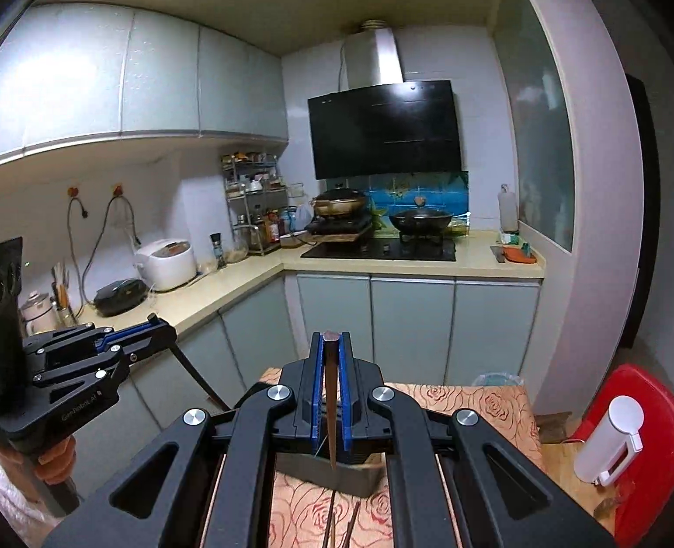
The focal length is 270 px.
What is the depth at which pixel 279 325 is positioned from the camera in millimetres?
1321

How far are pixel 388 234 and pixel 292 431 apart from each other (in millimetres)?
1546

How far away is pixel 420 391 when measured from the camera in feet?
1.795

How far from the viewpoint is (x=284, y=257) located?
139.0 cm

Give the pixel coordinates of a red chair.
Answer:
(652, 409)

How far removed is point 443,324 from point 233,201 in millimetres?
1294

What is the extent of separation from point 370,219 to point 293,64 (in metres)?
1.242

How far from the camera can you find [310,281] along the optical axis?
128.3 centimetres

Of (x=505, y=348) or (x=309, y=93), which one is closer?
(x=505, y=348)

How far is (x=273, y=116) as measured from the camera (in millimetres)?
1472

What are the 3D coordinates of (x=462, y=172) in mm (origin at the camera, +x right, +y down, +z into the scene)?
(717, -578, 1336)

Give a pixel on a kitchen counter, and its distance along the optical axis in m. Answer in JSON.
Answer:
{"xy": [245, 277], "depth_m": 1.129}

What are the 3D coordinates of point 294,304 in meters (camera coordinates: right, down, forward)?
(-0.216, 0.155, 1.369)

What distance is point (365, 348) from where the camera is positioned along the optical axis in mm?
1302

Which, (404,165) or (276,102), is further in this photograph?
(276,102)

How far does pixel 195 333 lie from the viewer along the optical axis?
825mm

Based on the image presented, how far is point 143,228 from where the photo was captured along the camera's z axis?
117.0 cm

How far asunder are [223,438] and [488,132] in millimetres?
1667

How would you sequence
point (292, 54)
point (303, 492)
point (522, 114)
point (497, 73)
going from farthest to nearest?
point (292, 54)
point (497, 73)
point (522, 114)
point (303, 492)
